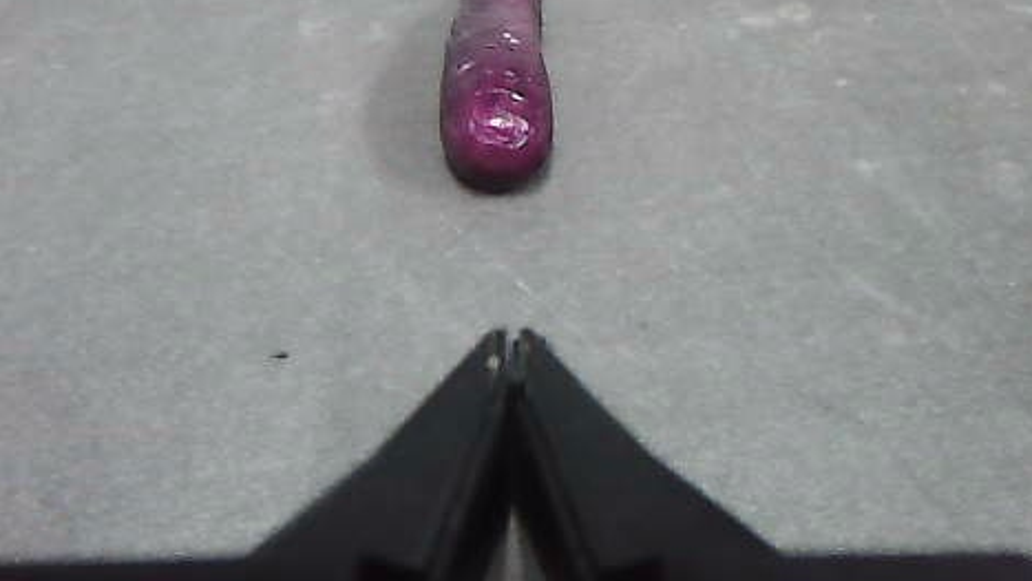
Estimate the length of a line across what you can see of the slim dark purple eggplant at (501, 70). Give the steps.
True size ~ 3.4 cm
Endpoints: (445, 70), (546, 70)
Size in pixels = 546 - 445 = 101 px
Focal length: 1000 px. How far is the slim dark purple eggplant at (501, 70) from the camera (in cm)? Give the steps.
Distance = focal length * true size / size in pixels = 1000 * 3.4 / 101 = 33.7 cm
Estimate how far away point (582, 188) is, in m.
0.332
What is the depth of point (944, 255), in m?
0.300
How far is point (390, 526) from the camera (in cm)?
8.3
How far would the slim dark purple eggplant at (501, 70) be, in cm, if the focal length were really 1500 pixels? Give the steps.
Distance = focal length * true size / size in pixels = 1500 * 3.4 / 101 = 50.5 cm
